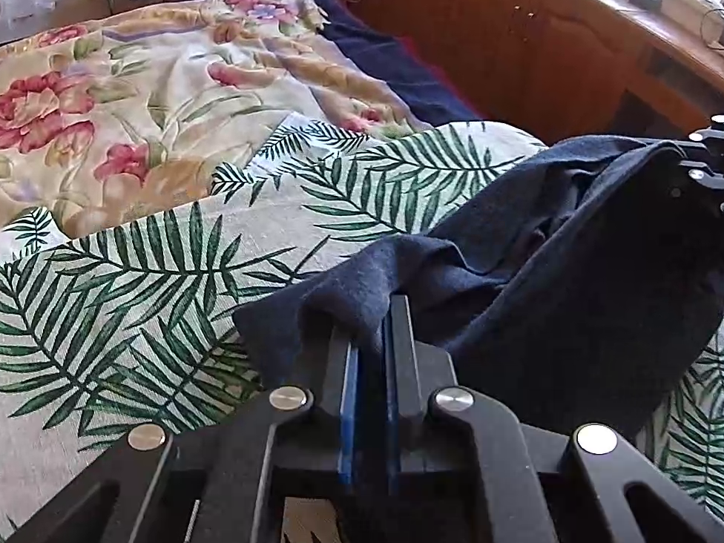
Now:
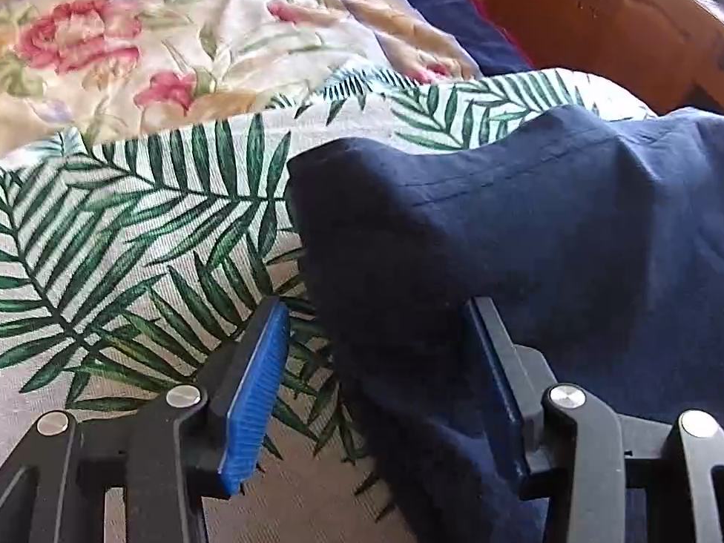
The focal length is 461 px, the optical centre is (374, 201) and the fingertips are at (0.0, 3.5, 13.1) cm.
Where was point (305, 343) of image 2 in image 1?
[242, 374]
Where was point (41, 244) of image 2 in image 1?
[44, 319]
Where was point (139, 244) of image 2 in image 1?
[118, 314]
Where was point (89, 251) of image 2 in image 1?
[81, 322]
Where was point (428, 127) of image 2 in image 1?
[332, 197]
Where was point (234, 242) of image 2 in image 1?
[186, 307]
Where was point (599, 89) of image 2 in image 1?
[493, 134]
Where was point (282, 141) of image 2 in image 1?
[216, 223]
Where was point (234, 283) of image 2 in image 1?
[188, 337]
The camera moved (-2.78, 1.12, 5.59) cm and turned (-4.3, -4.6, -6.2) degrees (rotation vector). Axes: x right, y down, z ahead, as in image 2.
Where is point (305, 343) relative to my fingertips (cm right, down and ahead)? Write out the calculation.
Same point in image 1: (242, 374)
Lens distortion: too large to triangulate
Depth ≈ 14.1 cm
Right of the camera ≈ -2.2 cm
Down from the camera ≈ 4.5 cm
From the fingertips = (right, down, depth) - fingertips = (-2.2, 4.5, 14.1) - (0.0, 3.5, 13.1) = (-2.2, 1.0, 1.0) cm
If I closed now, would that point be between the fingertips? maybe
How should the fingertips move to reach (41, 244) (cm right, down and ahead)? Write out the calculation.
Same point in image 1: (44, 319)
Lens distortion: too large to triangulate
Depth ≈ 14.0 cm
Right of the camera ≈ -12.6 cm
Down from the camera ≈ 1.6 cm
From the fingertips = (right, down, depth) - fingertips = (-12.6, 1.6, 14.0) - (0.0, 3.5, 13.1) = (-12.6, -1.9, 0.9) cm
If I closed now, would that point be between the fingertips? no
